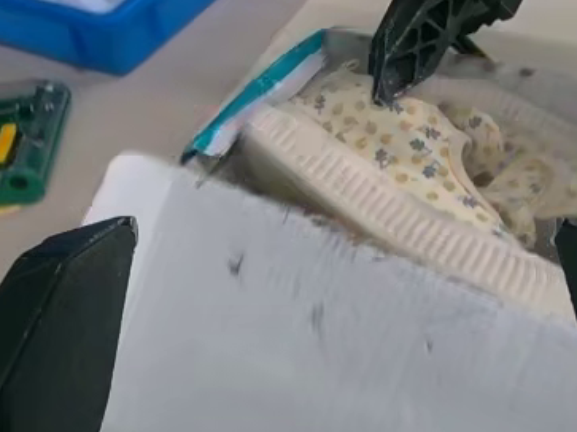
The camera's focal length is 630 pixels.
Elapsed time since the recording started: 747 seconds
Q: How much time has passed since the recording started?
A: 747 seconds have passed since the recording started.
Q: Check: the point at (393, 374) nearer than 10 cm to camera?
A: No
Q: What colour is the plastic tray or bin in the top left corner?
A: It is blue.
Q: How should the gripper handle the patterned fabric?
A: Pinch a loose fold gently and lift slowly so the fabric doesn't snag on the container's edge.
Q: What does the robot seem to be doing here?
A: It seems to be reaching into an open container to pick up or place a piece of patterned cloth.
